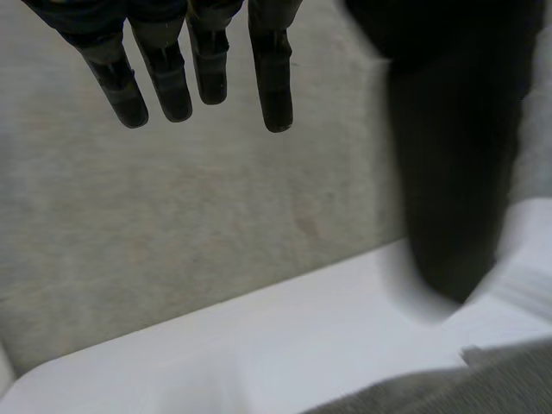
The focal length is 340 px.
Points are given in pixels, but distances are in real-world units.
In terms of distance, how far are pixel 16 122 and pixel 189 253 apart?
360mm

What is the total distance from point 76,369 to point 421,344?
0.559 meters

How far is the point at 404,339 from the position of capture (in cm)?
48.2

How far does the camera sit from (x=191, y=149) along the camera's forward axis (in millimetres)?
632

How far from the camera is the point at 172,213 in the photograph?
25.22 inches

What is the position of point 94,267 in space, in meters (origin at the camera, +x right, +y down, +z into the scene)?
(-0.335, 0.107, 0.618)

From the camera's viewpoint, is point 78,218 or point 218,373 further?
point 78,218

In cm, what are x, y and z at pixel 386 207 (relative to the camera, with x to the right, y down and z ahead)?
(25.0, -0.6, 76.8)

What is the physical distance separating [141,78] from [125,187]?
194mm

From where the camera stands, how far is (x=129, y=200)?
24.27 inches

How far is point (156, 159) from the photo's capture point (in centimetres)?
61.8

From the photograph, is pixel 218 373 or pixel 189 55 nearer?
pixel 218 373

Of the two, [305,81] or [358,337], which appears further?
[305,81]

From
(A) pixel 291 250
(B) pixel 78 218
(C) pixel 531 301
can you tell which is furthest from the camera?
(A) pixel 291 250

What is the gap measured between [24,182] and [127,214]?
170 millimetres

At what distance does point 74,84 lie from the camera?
1.849ft

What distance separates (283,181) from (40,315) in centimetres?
51.3

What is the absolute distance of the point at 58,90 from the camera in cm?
55.9

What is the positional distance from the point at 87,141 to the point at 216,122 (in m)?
0.226

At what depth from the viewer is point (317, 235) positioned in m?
0.732

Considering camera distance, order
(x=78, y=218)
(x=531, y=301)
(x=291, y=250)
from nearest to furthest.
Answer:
(x=531, y=301) < (x=78, y=218) < (x=291, y=250)

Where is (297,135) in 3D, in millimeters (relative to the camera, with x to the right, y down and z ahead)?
(41, -150, 684)

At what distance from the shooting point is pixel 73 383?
53.9cm
